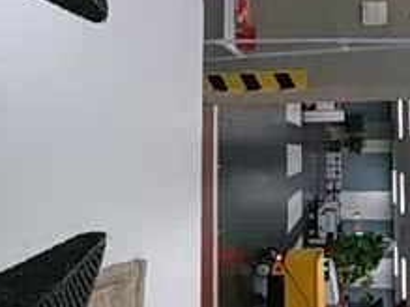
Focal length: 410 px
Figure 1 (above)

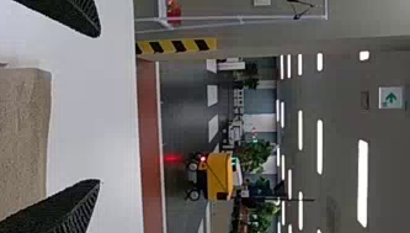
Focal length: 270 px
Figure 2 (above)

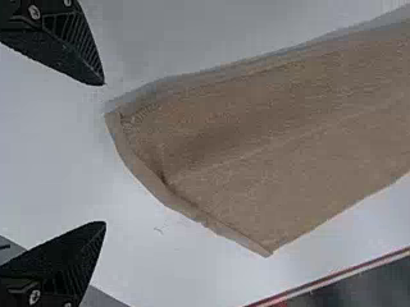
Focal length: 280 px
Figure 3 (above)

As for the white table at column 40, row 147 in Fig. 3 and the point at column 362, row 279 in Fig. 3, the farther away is the point at column 362, row 279 in Fig. 3.
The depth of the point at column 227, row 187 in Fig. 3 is 0.3 m.
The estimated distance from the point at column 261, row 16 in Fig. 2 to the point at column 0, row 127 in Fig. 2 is 1.7 m.
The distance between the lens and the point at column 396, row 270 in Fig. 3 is 2.9 m.
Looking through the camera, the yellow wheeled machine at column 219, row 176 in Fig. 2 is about 4.5 m away.
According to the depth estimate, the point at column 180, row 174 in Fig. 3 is 0.3 m from the camera.
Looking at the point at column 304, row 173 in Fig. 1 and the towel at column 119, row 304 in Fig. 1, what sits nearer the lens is the towel at column 119, row 304 in Fig. 1.
